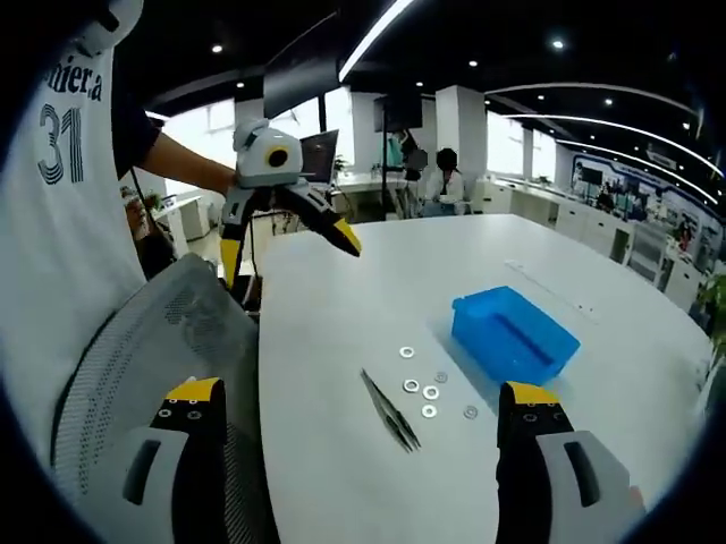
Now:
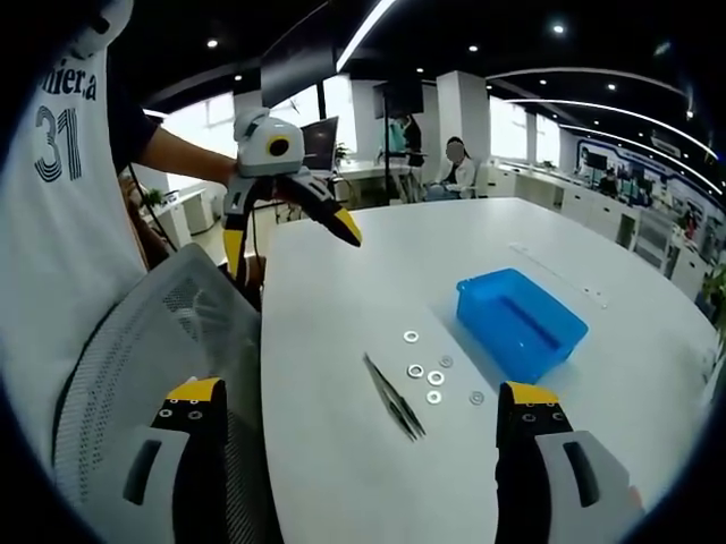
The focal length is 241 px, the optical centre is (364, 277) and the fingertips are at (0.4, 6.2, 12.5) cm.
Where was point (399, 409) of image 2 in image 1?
[395, 422]
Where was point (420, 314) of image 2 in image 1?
[415, 331]
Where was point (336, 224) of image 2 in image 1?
[335, 235]
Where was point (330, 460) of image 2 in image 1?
[328, 471]
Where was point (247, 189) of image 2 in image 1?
[245, 200]
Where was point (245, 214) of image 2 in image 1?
[243, 225]
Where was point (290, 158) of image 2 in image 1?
[289, 169]
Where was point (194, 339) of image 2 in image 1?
[192, 348]
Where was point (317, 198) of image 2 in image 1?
[315, 209]
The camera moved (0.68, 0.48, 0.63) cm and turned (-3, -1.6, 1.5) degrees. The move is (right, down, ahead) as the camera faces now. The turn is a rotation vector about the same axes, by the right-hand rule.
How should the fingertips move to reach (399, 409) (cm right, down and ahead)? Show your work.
Match in image 1: (395, 422)
Lens distortion: too large to triangulate
Depth by eye ≈ 21.7 cm
Right of the camera ≈ 3.5 cm
Down from the camera ≈ 13.3 cm
Offset = (right, down, depth) - fingertips = (3.5, 13.3, 21.7) - (0.4, 6.2, 12.5) = (3.1, 7.1, 9.2) cm
Between the fingers? no
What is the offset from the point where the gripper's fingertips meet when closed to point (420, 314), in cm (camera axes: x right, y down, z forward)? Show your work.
Match in image 1: (415, 331)
Lens distortion: small
With the camera's turn undone = (415, 331) rotated by (3, 1.6, -1.5) degrees = (423, 317)
Shift in x = 423 - 420 = 3 px, too small to triangulate
Depth by eye ≈ 34.3 cm
Right of the camera ≈ 8.1 cm
Down from the camera ≈ 5.4 cm
Offset = (right, down, depth) - fingertips = (8.1, 5.4, 34.3) - (0.4, 6.2, 12.5) = (7.7, -0.8, 21.8) cm
Between the fingers? no
